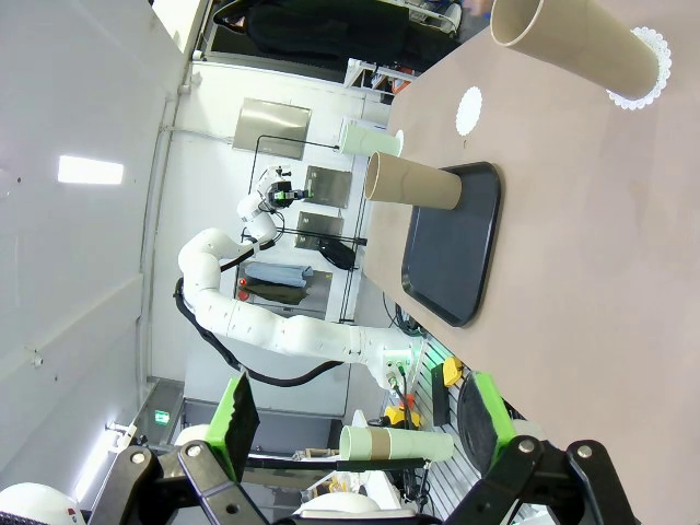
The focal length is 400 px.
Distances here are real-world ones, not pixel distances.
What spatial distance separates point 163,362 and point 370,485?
4.010 m

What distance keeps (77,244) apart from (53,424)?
1420mm

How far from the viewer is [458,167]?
0.658 m

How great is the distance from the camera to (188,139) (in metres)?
4.035

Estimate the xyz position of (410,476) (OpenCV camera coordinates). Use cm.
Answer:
(14.5, 53.1, 93.6)

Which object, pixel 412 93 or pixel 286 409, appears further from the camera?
pixel 286 409

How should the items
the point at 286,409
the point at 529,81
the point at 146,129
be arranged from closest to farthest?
the point at 529,81 < the point at 146,129 < the point at 286,409

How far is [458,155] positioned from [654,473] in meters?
0.609

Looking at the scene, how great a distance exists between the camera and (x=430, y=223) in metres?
0.782

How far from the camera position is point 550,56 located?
0.268m

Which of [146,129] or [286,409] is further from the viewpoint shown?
[286,409]

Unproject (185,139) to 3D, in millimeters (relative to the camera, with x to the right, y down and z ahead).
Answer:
(-1915, -1500, 4031)

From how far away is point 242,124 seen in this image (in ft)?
13.444

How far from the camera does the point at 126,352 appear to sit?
145.86 inches

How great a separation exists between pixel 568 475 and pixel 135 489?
0.112 m

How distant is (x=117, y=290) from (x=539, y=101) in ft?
12.517

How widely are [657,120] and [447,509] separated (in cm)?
84.9

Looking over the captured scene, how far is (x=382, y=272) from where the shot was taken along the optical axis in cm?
106.9

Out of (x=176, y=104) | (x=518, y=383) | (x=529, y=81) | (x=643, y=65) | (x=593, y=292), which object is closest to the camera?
(x=643, y=65)

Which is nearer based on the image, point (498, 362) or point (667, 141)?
point (667, 141)

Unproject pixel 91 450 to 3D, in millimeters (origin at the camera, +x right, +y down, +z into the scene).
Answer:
(-2443, 1644, 2840)

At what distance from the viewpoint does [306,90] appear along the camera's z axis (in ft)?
13.656

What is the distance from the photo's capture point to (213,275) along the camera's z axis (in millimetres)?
1084
